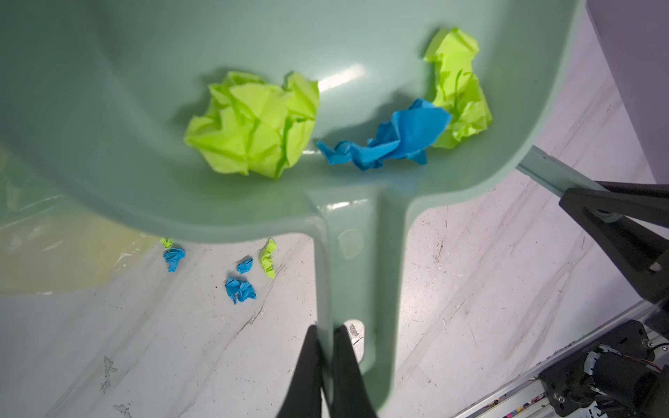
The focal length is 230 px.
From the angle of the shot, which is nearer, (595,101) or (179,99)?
(179,99)

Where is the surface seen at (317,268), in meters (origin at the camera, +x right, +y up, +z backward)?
(-0.003, -0.017, -0.069)

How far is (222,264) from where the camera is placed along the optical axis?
0.348 m

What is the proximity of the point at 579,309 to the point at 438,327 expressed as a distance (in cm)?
25.2

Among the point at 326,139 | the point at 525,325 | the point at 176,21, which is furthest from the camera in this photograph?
the point at 525,325

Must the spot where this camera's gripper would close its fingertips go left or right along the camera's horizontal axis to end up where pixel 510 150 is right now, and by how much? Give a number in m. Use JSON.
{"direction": "right", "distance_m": 0.061}

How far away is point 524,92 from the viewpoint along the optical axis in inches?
3.14

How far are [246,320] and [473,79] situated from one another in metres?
0.375

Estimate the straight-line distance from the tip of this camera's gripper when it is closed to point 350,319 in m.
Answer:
0.018

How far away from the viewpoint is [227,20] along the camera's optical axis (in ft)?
0.208

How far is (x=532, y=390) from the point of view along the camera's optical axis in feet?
1.278

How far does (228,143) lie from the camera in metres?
0.070

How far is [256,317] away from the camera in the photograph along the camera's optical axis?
13.80 inches

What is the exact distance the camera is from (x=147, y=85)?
0.207ft

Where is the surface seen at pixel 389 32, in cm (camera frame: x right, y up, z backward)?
(2.0, 5.3, -7.7)

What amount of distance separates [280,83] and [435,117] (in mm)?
54

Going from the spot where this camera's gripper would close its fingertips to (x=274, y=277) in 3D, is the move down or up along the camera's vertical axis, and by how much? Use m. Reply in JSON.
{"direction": "down", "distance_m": 0.047}

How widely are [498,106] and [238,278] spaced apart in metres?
0.355

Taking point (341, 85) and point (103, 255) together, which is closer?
point (341, 85)

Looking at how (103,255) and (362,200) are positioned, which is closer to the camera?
(362,200)

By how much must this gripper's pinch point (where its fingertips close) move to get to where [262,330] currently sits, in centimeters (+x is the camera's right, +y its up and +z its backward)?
(-9.8, -12.2, -25.7)

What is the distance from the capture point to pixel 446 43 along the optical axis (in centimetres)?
8.0

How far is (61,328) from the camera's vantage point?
32.7 cm

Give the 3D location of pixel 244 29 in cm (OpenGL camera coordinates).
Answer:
(-2.3, 4.6, -6.5)

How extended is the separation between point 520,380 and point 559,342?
0.090 meters

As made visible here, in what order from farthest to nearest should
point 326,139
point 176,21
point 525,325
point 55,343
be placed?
point 525,325 → point 55,343 → point 326,139 → point 176,21

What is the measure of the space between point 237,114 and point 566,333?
0.582 m
